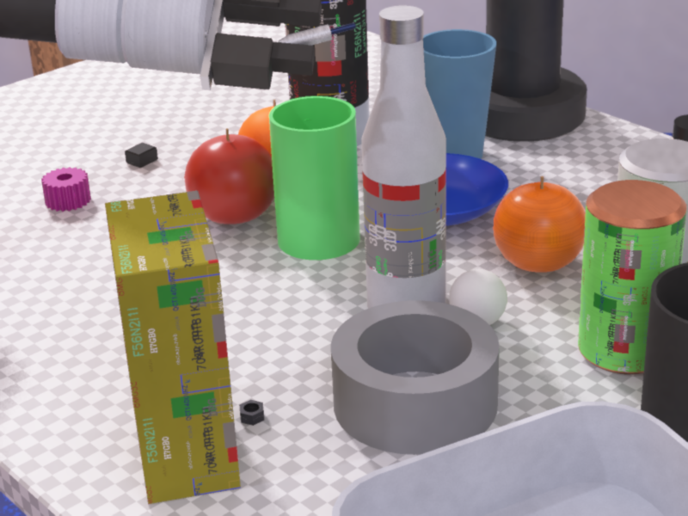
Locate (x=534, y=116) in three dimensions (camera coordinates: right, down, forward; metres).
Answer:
(0.178, -0.132, 1.251)

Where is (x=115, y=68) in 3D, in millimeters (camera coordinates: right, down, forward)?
(-250, -208, 1472)

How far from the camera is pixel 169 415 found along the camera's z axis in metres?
0.801

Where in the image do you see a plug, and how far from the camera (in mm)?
(316, 34), 882 mm

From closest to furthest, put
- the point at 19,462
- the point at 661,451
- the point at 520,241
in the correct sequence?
the point at 661,451, the point at 19,462, the point at 520,241

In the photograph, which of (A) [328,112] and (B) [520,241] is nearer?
(B) [520,241]

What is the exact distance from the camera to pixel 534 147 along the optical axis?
4.121 feet

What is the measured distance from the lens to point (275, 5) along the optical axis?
0.886m

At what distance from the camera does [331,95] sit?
1.237 metres

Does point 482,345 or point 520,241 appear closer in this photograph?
point 482,345

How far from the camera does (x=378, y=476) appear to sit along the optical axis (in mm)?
751

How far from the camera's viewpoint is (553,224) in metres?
1.015

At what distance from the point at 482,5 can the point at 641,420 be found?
8.630 ft

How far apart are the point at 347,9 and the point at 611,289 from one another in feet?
1.403

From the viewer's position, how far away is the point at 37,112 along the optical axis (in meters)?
1.374

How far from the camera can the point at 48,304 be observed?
1042 mm

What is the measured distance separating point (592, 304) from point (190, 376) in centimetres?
29.2

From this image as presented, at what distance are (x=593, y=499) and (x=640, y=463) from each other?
3.6 centimetres

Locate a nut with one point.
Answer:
(251, 412)
